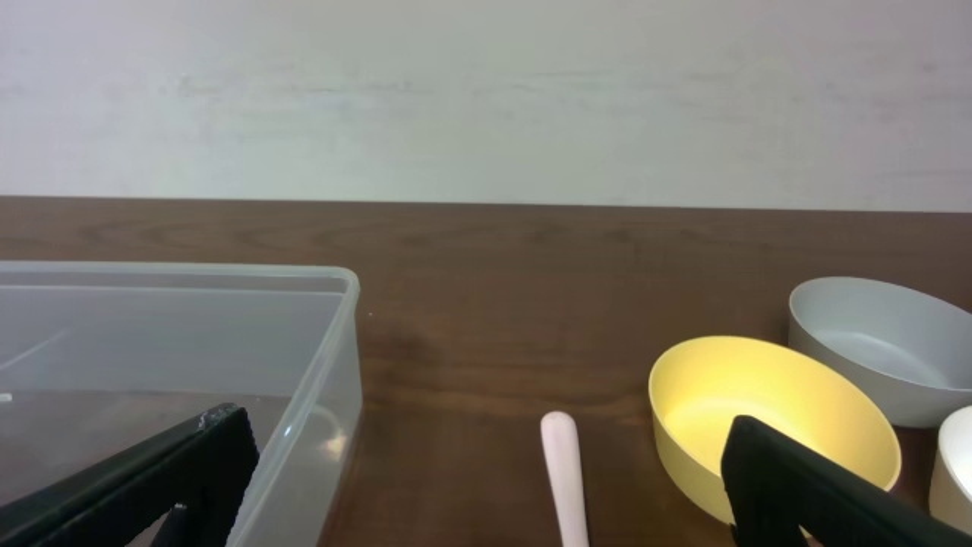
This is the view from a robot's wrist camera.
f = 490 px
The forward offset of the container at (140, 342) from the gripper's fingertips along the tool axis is 215 mm.
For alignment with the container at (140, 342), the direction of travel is left.
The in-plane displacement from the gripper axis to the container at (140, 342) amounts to 239 mm to the left and 115 mm down.
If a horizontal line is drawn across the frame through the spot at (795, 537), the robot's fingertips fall above it.
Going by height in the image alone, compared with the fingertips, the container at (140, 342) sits higher.
